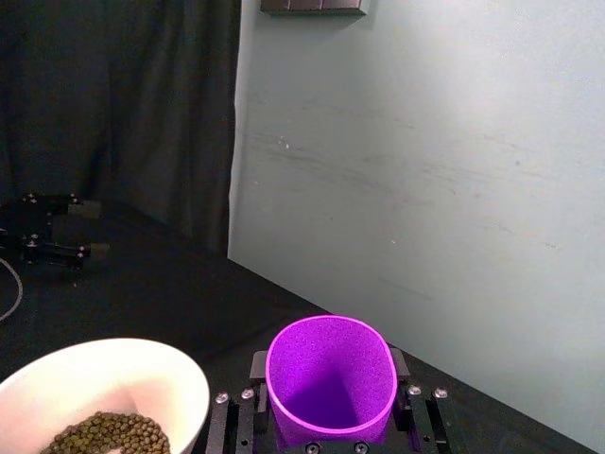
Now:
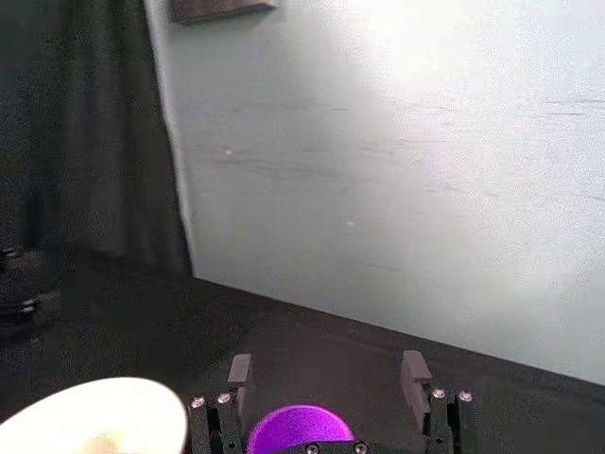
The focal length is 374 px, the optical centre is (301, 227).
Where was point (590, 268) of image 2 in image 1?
out of view
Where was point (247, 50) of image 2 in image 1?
[328, 51]
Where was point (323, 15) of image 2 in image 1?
[412, 31]
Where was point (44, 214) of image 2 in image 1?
[106, 169]
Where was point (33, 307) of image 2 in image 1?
[85, 254]
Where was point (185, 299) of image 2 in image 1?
[220, 279]
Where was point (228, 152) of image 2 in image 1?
[286, 146]
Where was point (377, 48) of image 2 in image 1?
[460, 73]
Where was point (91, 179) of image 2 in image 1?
[154, 145]
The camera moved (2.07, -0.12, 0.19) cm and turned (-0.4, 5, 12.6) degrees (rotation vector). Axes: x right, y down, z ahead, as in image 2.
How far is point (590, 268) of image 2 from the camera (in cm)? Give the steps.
Match in image 1: out of view, so can't triangulate
Estimated depth ≈ 60.3 cm
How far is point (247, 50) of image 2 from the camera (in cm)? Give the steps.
Match in image 1: (328, 51)
Lens distortion: small
Corrected for the turn = (328, 51) rotated by (0.4, -5, -12.6) degrees = (256, 49)
Disparity in x = 256 − 247 = 9 px, too small to triangulate
Estimated depth ≈ 79.9 cm
